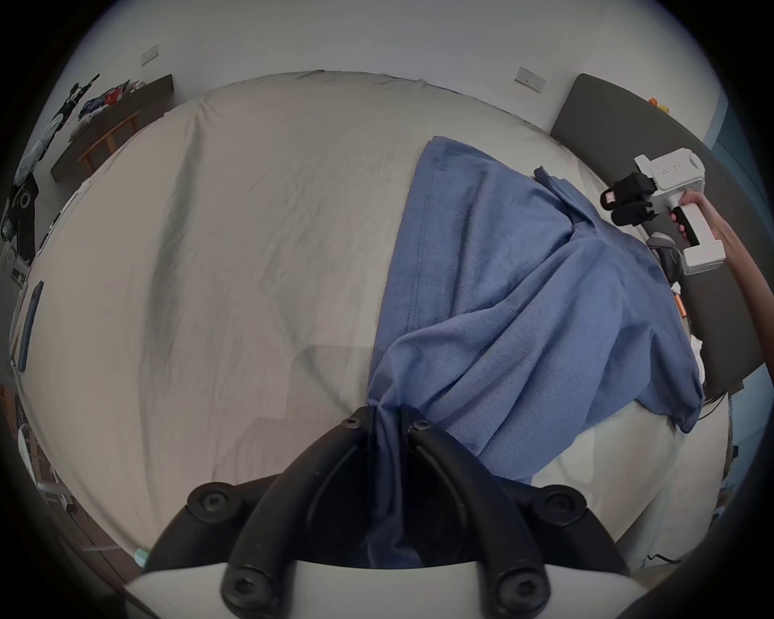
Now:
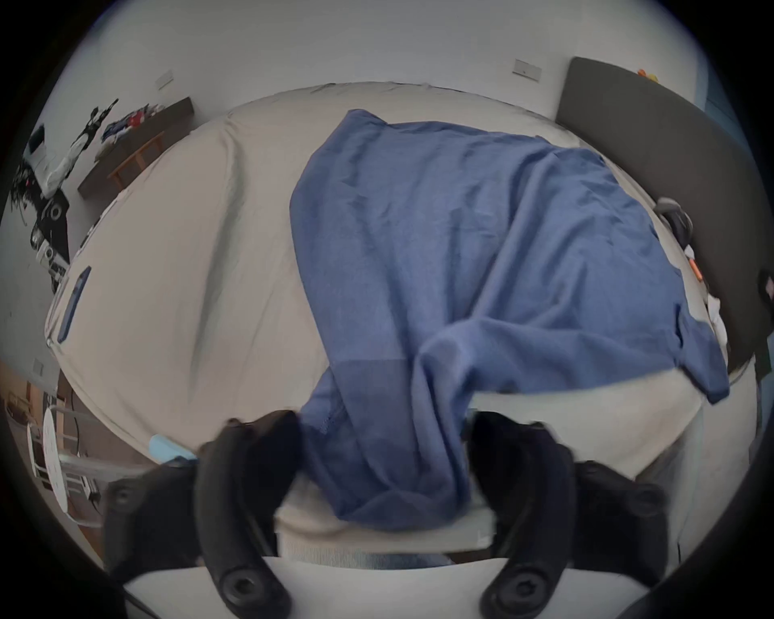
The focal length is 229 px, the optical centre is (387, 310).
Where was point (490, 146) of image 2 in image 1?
[496, 166]
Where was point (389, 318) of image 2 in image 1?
moved
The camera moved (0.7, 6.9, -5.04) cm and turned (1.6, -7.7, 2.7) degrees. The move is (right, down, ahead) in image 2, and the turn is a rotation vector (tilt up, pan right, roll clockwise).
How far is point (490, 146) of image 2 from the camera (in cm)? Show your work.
Match in image 1: (496, 166)
Lens distortion: too large to triangulate
Estimated depth: about 29.6 cm
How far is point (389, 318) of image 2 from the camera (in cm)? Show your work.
Match in image 1: it moved, so can't triangulate
Estimated depth: about 12.9 cm
